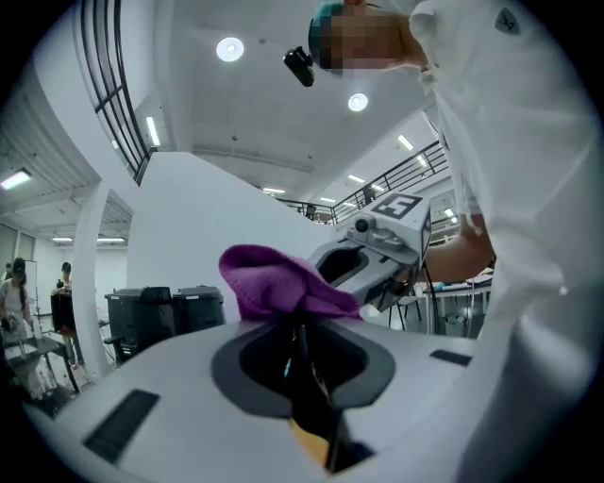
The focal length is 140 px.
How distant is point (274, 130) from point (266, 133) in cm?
29.1

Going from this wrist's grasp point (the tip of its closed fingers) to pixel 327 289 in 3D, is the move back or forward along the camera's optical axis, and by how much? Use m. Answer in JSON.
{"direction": "back", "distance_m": 0.022}

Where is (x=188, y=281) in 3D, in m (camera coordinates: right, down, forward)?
(-1.654, 0.612, 1.763)

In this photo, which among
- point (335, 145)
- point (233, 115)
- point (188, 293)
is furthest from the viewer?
point (335, 145)

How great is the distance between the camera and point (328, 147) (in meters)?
5.077

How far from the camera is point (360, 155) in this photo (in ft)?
14.374

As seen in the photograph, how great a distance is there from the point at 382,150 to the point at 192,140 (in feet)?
23.411

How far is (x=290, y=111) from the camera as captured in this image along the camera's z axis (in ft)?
11.688

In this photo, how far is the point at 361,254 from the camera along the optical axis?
0.155 m

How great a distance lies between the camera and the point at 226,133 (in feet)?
12.946

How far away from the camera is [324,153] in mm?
5355

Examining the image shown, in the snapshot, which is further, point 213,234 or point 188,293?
point 213,234

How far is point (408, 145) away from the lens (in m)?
4.120

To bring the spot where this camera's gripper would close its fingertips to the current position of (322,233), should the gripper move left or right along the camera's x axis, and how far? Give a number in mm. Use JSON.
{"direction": "right", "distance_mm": 523}

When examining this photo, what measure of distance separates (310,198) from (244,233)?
5785 mm

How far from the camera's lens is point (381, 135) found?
347.4 cm

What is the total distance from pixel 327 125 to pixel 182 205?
4.957 m

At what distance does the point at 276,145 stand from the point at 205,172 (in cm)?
359.3

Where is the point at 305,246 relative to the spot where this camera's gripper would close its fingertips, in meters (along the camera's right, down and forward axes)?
(0.113, 0.074, 2.844)

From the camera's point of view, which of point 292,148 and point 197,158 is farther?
point 292,148

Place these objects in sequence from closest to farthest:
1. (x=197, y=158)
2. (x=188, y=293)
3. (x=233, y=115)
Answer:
(x=188, y=293) → (x=197, y=158) → (x=233, y=115)

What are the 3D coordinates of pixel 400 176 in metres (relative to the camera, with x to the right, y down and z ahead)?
(3.243, -2.050, 3.785)

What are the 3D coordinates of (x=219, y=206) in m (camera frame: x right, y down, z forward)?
(-1.399, -0.605, 2.267)

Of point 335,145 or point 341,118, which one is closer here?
point 341,118

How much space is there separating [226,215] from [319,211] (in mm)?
3943

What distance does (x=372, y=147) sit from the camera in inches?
154.31

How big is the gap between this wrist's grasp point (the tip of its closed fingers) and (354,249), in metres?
0.090
